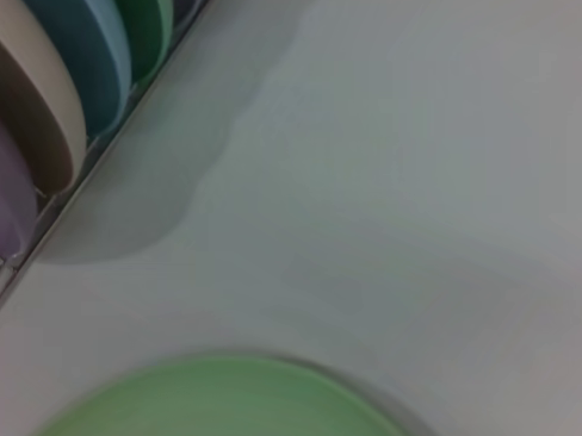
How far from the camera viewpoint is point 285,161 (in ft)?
1.18

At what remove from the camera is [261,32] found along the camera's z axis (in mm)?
410

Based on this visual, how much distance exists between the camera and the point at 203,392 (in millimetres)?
301

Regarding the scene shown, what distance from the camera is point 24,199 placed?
0.951 ft

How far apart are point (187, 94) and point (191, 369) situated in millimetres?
161

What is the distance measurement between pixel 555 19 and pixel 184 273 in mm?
225

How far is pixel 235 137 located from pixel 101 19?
107 millimetres

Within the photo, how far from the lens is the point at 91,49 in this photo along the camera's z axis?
295mm

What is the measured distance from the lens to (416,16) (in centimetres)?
38.8

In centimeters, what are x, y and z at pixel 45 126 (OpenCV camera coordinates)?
(-9.5, -3.6, 28.6)

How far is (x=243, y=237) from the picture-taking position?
1.123 ft

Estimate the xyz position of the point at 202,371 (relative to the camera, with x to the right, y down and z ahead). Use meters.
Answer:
(-0.037, 0.064, 0.306)

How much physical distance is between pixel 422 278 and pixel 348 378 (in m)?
0.05

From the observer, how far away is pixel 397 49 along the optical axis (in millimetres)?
379

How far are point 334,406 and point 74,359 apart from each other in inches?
4.97

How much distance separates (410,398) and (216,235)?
120 mm

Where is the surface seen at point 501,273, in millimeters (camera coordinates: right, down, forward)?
(88, 23, 302)

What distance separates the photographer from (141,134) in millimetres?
391
